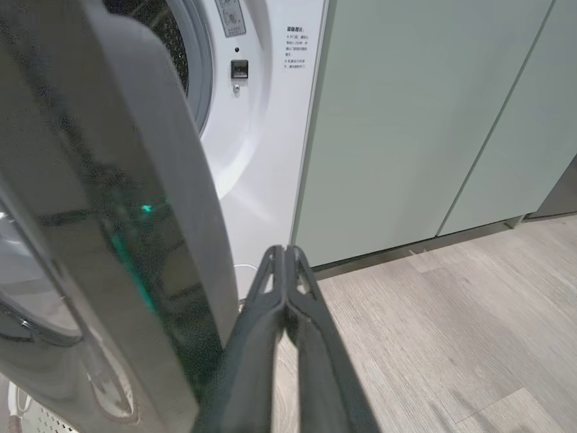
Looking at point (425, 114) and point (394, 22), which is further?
point (425, 114)

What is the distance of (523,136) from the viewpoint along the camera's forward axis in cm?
67.3

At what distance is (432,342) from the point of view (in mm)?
657

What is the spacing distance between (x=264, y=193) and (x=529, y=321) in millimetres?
699

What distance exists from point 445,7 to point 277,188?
0.34 metres

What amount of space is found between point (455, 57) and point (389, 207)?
287 millimetres

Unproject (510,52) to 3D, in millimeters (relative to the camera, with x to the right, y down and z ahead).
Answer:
(369, -272, 503)

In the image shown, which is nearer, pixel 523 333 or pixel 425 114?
pixel 425 114

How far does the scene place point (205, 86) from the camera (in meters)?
0.36

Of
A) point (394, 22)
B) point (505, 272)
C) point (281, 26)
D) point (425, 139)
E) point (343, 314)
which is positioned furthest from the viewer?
point (505, 272)

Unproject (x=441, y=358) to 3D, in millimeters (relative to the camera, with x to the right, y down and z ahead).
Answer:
(304, 283, 631)

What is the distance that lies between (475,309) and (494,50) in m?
0.56

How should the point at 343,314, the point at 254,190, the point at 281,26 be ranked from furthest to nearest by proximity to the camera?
the point at 343,314 > the point at 254,190 > the point at 281,26

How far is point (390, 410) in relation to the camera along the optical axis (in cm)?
54.2

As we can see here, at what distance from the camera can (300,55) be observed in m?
0.37

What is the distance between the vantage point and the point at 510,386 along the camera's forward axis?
598 mm

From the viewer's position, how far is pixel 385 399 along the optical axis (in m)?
0.56

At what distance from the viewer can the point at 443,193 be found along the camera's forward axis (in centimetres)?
69.0

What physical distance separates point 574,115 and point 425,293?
0.54m

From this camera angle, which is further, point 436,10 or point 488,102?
point 488,102

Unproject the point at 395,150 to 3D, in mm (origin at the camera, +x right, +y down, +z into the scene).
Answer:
(183, -112, 540)

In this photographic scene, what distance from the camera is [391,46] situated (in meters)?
0.41

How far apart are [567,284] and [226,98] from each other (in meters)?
1.00
